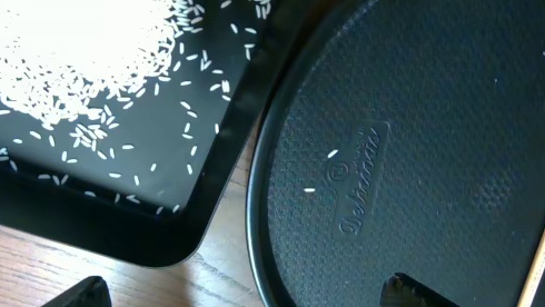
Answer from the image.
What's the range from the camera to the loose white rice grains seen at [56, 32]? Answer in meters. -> About 0.183 meters from the camera.
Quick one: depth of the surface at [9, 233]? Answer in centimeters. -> 21.3 centimeters from the camera.
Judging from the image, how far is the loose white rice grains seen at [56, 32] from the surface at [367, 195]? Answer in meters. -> Somewhere around 0.208 meters.
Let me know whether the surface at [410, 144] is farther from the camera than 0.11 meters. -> yep
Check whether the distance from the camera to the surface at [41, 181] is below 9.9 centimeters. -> nope
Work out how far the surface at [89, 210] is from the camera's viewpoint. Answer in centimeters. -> Approximately 20.7 centimeters.
